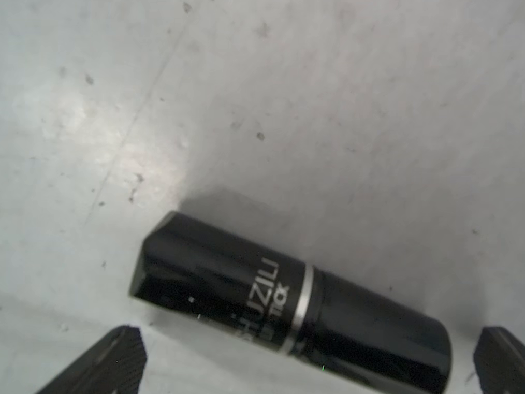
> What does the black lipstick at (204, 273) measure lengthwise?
8.0 cm
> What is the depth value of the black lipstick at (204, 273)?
8.0 cm
